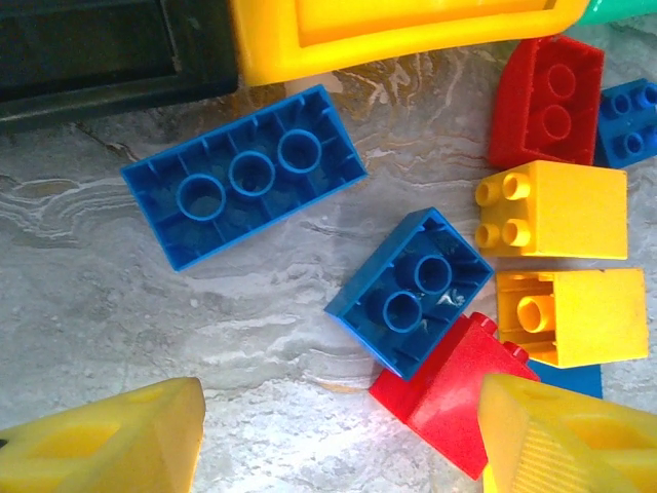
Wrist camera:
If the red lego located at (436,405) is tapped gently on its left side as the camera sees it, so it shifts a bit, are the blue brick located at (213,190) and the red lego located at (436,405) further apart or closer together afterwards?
Further apart.

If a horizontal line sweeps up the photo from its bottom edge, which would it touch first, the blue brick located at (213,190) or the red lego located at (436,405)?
The red lego.

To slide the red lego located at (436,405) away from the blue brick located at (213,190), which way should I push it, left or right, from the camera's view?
Right.

